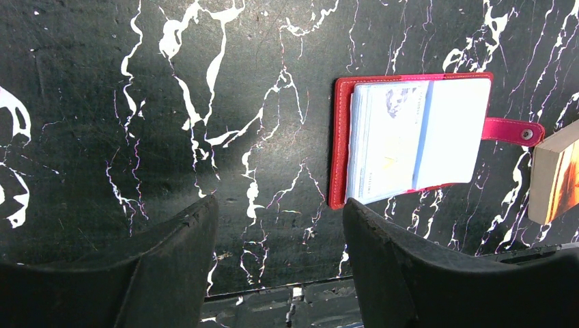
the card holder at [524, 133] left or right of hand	right
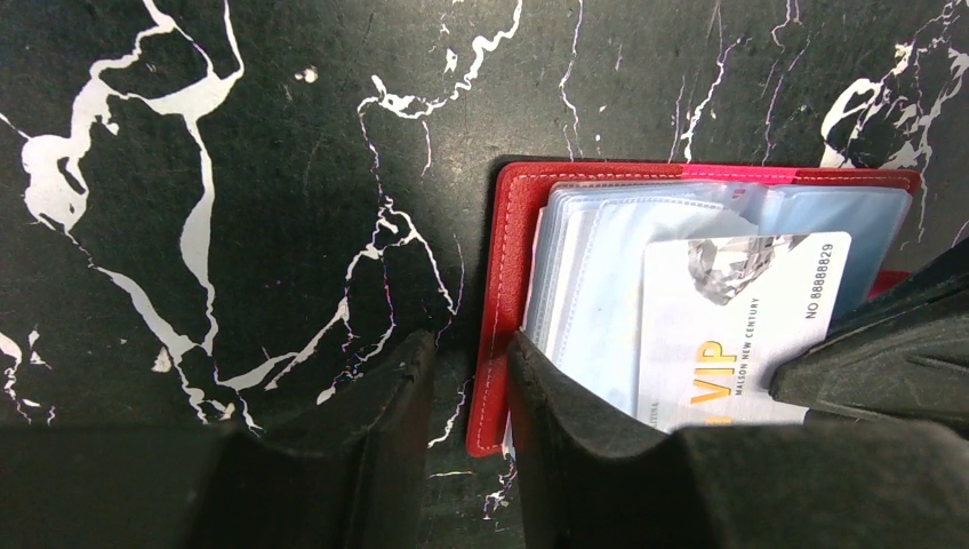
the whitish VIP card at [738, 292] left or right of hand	right
